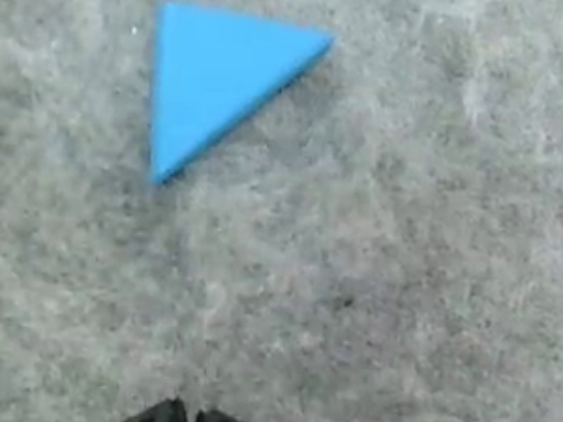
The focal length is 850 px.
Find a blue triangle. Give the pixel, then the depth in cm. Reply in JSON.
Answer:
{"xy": [209, 79], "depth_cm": 16.6}

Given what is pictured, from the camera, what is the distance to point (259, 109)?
17.5 centimetres

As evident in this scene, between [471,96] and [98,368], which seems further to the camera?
[471,96]

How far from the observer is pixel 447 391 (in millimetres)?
175

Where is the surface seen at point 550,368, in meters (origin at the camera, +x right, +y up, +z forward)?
(0.058, -0.034, 0.185)

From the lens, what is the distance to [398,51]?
18.9 cm

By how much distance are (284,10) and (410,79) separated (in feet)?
0.10

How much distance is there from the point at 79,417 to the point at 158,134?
2.13 inches

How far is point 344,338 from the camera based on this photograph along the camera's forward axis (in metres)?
0.17

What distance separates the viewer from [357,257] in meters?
0.17

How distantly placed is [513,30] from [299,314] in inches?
3.35

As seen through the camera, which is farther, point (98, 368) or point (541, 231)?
point (541, 231)

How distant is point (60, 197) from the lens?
0.16 m

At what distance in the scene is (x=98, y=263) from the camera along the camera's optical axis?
6.16 inches

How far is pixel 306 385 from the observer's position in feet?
0.54

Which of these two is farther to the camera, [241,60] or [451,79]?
[451,79]

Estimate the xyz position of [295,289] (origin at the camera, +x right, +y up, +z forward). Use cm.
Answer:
(0.3, -1.6, 16.9)

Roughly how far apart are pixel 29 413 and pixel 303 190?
69 millimetres
